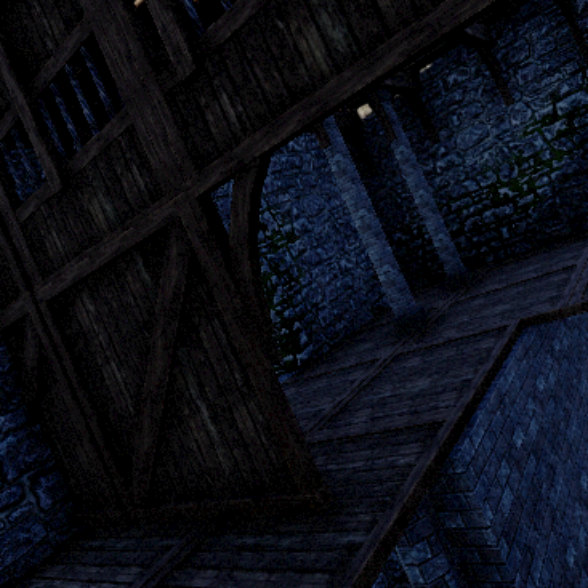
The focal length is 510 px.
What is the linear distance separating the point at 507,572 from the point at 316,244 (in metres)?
9.37

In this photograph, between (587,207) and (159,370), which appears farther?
(587,207)

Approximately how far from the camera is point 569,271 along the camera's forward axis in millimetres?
9487

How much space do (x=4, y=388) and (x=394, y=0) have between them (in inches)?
269

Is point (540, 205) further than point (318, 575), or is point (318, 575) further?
point (540, 205)

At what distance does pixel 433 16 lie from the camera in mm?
2848

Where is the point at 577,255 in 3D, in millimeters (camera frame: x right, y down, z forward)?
(5982, -844, 10538)

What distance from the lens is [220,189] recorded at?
11321 millimetres

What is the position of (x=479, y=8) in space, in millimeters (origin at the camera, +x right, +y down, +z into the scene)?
(1041, -1599, 2699)

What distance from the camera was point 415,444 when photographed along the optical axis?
17.4 ft

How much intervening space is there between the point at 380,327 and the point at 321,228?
3.24 m

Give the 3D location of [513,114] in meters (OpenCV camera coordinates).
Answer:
(5.95, -4.89, 13.28)

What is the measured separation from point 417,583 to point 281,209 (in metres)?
9.23

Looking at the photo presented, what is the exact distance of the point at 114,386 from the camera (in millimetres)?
6024

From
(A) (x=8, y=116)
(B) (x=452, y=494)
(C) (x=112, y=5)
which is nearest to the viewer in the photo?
(C) (x=112, y=5)

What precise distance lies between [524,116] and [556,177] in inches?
72.3

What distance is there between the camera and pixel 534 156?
43.6ft

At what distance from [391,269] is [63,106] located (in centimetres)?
682

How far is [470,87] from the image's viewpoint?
1368cm

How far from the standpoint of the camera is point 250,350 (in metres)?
4.48

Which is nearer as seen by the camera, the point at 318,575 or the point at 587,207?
the point at 318,575

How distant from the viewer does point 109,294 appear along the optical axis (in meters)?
5.58

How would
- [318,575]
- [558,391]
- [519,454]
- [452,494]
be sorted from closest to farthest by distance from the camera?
1. [318,575]
2. [452,494]
3. [519,454]
4. [558,391]
